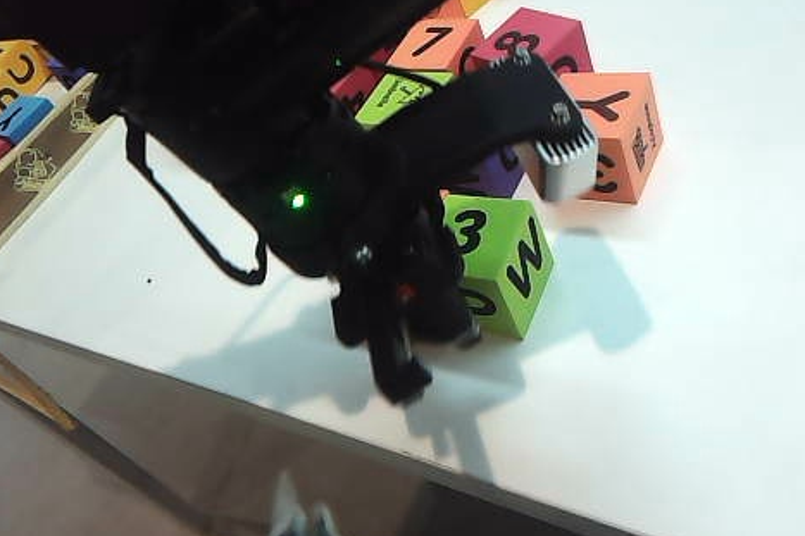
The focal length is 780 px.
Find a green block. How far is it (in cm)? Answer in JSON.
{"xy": [500, 236], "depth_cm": 38.5}
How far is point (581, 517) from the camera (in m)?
0.334
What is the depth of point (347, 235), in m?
0.289
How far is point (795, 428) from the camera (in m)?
0.321
